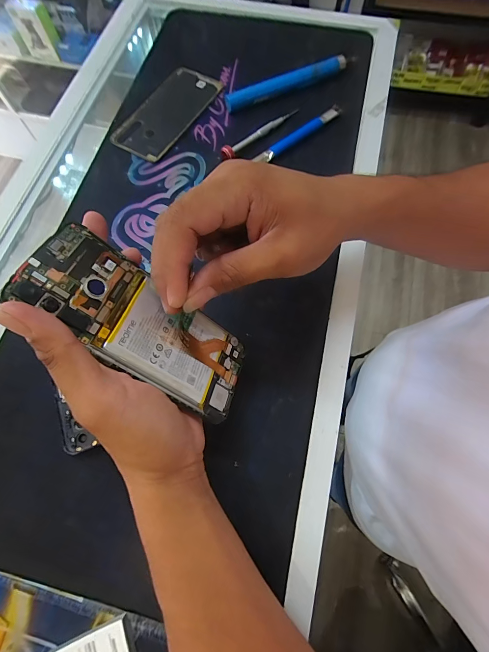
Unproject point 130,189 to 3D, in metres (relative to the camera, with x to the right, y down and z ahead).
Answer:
(-0.131, -0.157, 0.370)

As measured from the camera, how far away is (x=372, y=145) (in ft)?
1.44

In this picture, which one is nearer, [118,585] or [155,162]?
[118,585]

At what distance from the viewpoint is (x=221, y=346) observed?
0.24 metres

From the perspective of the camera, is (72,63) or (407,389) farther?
(72,63)

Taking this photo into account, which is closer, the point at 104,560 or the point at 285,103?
the point at 104,560

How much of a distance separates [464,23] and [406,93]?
1.130 ft

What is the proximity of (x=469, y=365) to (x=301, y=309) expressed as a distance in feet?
0.45

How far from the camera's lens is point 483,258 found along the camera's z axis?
0.29m

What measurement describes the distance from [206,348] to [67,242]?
0.366 feet

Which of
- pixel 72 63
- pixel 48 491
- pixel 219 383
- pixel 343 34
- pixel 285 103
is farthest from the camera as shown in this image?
pixel 72 63

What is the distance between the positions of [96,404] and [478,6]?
2.40m

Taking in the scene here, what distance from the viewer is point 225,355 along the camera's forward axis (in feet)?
0.81

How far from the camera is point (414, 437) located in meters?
0.25

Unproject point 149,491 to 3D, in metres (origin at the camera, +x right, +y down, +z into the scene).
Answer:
(-0.055, 0.095, 0.184)

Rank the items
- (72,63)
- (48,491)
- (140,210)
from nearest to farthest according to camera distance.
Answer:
(48,491) → (140,210) → (72,63)

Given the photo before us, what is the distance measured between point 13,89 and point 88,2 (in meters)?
0.58

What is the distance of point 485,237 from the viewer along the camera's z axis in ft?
0.88

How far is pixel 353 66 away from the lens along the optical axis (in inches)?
16.79

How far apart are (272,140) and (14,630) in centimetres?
51.3

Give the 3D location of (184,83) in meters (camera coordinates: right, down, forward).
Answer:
(-0.081, -0.328, 0.434)

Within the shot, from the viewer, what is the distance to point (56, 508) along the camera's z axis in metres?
0.26

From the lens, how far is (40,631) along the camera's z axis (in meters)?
0.23
